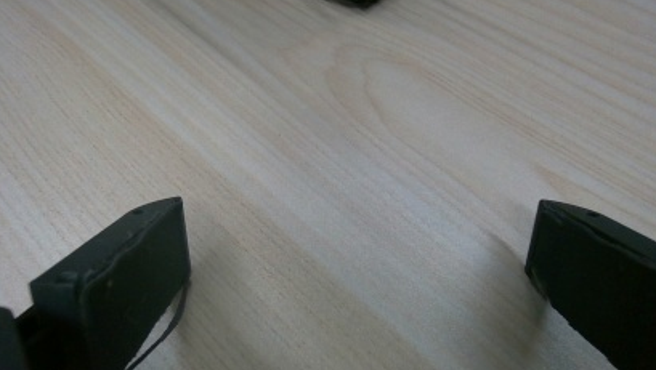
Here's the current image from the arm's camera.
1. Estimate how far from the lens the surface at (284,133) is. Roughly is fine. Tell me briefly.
Depth: 0.12 m.
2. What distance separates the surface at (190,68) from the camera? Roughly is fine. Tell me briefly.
Roughly 0.13 m from the viewpoint.
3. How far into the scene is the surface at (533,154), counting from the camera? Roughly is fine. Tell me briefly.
Maybe 0.12 m.
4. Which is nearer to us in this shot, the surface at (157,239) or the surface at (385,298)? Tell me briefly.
The surface at (157,239) is the nearer one.
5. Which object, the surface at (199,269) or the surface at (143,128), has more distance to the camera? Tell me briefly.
Farther: the surface at (143,128)
